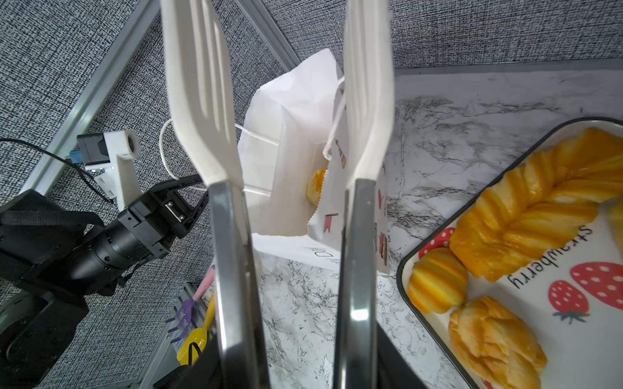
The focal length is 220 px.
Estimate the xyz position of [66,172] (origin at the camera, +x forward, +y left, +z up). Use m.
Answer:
(0.414, 0.489, 0.042)

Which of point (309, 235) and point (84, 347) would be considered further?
point (84, 347)

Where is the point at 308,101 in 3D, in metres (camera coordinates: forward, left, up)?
(0.313, 0.005, 0.127)

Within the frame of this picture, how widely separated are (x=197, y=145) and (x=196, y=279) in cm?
75.7

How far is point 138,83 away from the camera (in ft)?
1.51

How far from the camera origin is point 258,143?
30.3cm

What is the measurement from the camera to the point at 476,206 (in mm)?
329

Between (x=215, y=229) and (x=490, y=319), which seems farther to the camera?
(x=490, y=319)

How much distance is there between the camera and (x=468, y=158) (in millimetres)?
387

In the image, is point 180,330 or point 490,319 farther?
point 180,330

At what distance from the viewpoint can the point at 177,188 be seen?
0.868ft

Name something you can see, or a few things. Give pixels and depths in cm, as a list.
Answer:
- braided loaf (527,208): 30.6 cm

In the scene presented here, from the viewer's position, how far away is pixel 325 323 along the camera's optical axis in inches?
16.43

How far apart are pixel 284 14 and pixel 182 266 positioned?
734 mm

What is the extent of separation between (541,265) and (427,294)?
5.67 inches

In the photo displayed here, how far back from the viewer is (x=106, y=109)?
1.422ft

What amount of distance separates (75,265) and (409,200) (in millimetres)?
485

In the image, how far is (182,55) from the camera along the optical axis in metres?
0.06
